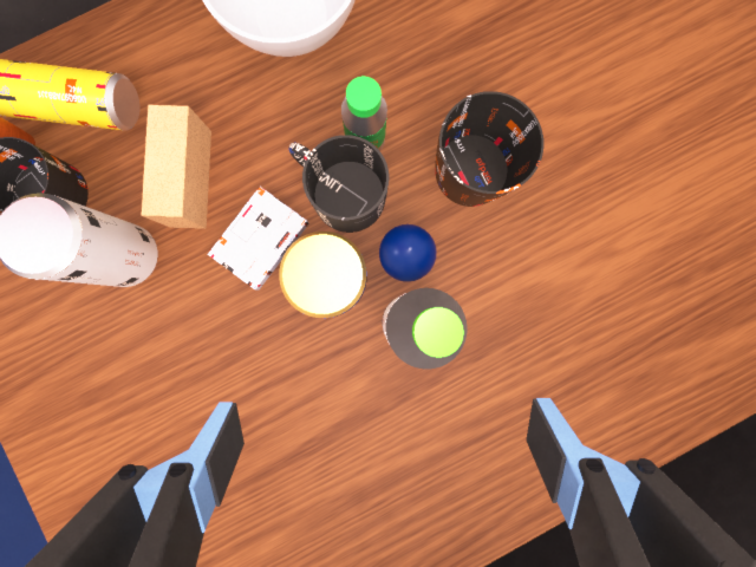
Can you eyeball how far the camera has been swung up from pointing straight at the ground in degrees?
4

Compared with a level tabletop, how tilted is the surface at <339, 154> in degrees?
89

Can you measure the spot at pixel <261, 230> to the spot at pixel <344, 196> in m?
0.092

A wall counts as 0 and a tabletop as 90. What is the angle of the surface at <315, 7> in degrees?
90

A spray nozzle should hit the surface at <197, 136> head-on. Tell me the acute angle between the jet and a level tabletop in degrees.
0

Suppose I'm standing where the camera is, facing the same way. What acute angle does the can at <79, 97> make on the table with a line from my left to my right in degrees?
7

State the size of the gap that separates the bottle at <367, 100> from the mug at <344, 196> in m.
0.006

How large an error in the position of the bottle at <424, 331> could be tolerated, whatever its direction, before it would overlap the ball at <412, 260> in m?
0.011

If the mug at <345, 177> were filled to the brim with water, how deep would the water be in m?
0.059

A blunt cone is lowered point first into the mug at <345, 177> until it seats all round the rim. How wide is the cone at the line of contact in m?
0.073

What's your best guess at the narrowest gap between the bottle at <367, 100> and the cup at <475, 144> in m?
0.051

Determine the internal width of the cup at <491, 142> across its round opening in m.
0.088

